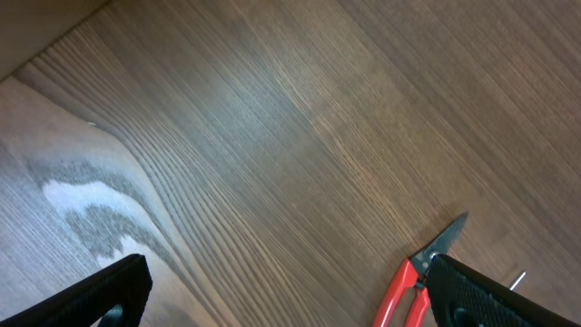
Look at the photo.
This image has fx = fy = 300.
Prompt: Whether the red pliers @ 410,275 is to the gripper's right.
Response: Yes

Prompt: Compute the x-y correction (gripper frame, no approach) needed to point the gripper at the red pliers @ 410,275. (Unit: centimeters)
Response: Right 12.5 centimeters / down 16.7 centimeters

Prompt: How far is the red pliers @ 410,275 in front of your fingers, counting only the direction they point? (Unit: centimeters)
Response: Around 15.3 centimeters

